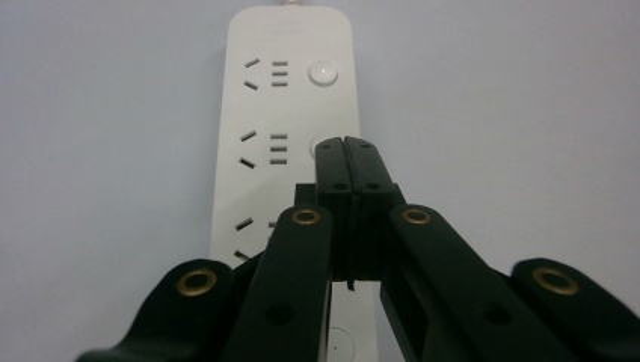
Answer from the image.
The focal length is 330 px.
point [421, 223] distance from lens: 7.0 cm
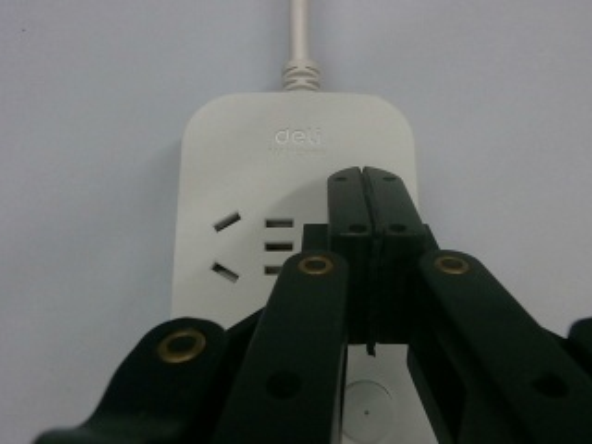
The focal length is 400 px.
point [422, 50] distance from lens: 15.7 cm
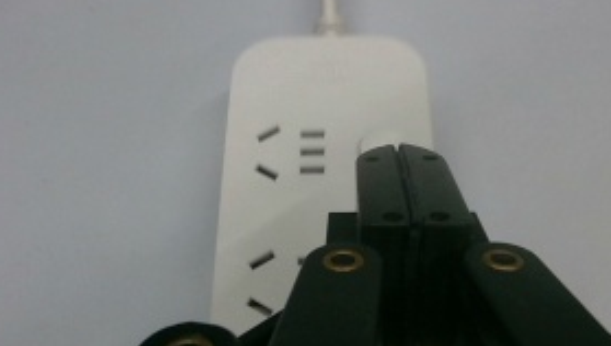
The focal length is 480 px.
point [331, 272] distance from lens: 7.3 cm
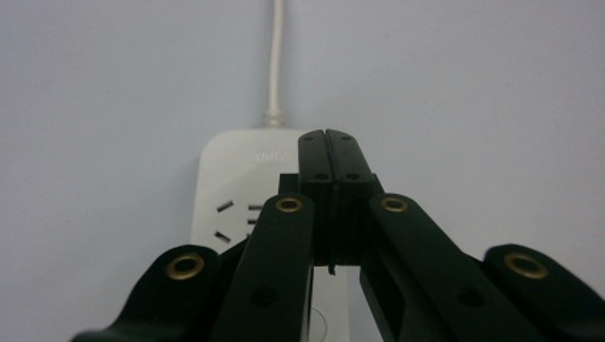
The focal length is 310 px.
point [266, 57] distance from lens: 20.9 cm
